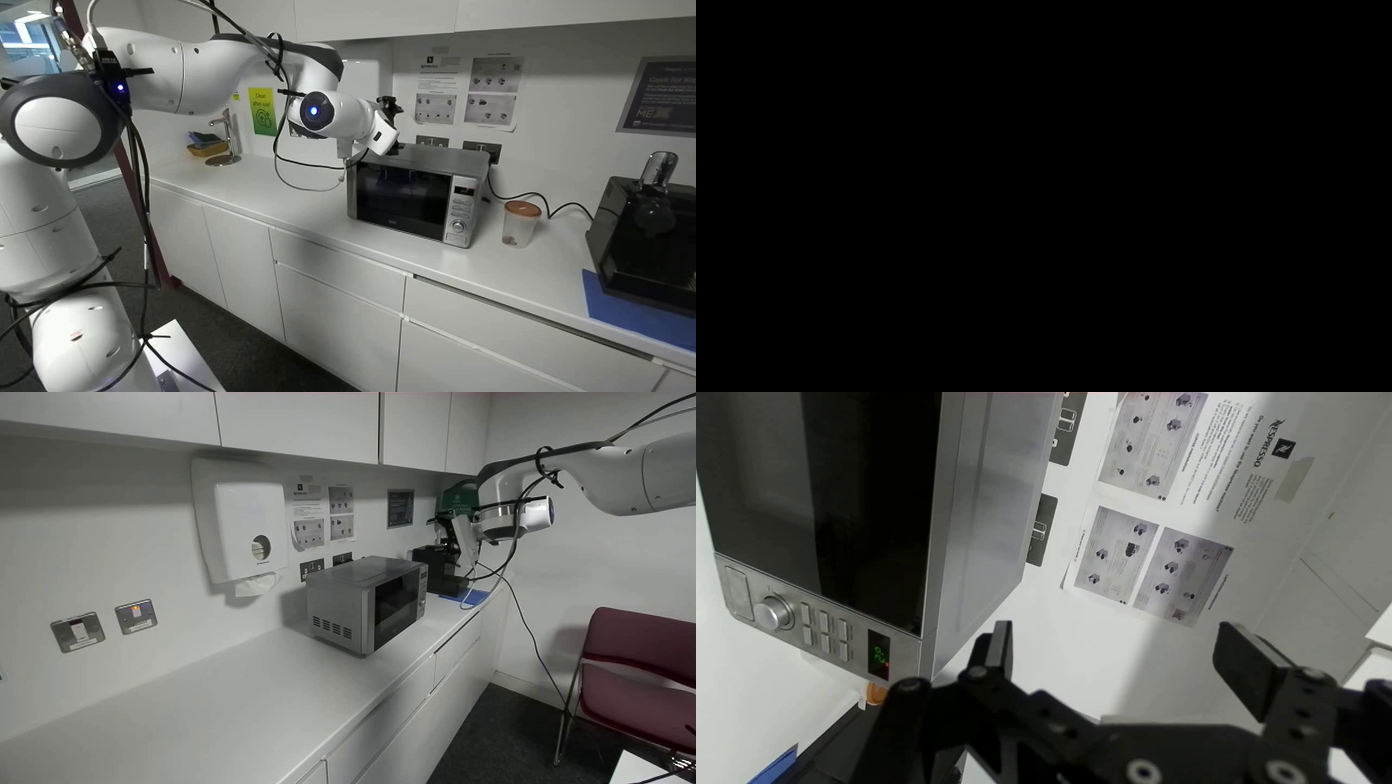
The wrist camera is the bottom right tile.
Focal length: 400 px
| the round knob at 772,612 distance from the lit display at 879,654 | 11 cm |
| camera-to-lit display at 879,654 distance | 38 cm |
| pixel 1327,644 z-depth | 50 cm |
| distance from pixel 1369,611 to pixel 818,767 | 85 cm |
| pixel 920,634 distance from lens | 35 cm |
| pixel 920,634 to pixel 1327,644 dist | 48 cm |
| measured depth of the round knob at 772,612 | 38 cm |
